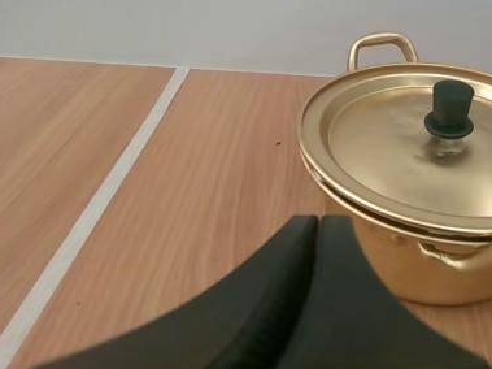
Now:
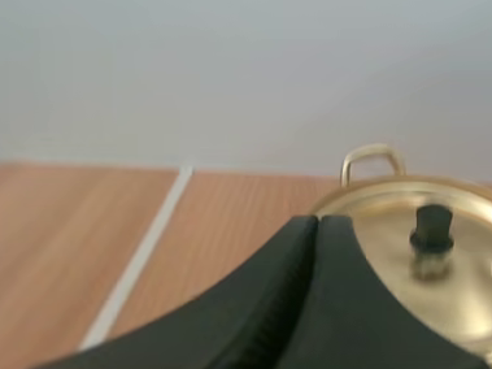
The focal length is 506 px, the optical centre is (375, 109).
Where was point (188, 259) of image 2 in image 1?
[185, 151]
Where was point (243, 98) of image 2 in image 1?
out of view
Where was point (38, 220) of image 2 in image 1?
[25, 111]
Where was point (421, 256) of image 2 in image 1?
[436, 138]
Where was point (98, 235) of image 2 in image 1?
[89, 127]
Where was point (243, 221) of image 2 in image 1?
[243, 117]
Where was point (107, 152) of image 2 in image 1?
[98, 47]
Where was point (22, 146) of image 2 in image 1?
[7, 39]
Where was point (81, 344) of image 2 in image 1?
[71, 228]
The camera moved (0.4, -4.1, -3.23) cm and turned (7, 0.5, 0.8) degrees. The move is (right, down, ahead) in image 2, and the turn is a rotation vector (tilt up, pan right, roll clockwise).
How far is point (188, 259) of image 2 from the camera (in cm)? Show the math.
In image 1: (185, 151)
Lens distortion: small
With the camera's turn undone = (185, 151) rotated by (-7, -0.5, -0.8) degrees = (177, 217)
Shift in y = 217 − 259 = -42 px
Pixels from centre = 217 − 109 = 108 px
Depth = (focal length × move down − pixels from centre × move ahead) / shift = (506 × (-4.1) − 108 × (-3.23)) / (-42) = (-2074.6 − (-348.84)) / (-42) = -1725.76 / (-42) = 41.1 cm
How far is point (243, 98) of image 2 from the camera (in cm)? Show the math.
In image 1: out of view, so can't triangulate
Depth ≈ 49.5 cm
